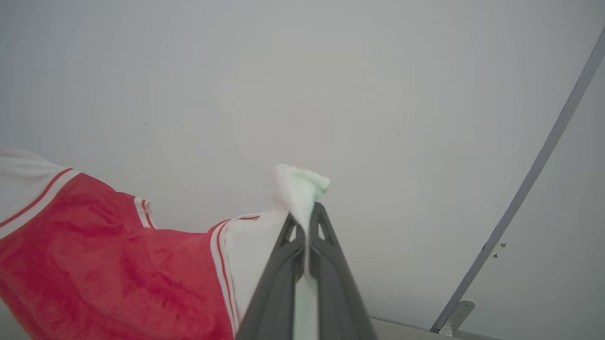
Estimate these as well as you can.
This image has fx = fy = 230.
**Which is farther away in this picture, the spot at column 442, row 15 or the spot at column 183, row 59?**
the spot at column 183, row 59

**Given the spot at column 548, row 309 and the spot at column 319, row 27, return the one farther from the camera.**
the spot at column 548, row 309

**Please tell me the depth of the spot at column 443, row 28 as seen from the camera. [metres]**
0.305 meters

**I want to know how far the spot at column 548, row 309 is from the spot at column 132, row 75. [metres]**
1.139 meters

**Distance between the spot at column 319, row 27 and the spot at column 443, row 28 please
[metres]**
0.168 meters

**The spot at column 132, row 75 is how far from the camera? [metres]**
0.444 meters

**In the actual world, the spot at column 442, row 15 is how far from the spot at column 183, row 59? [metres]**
0.407 meters

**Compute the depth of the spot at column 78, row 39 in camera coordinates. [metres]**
0.431 meters

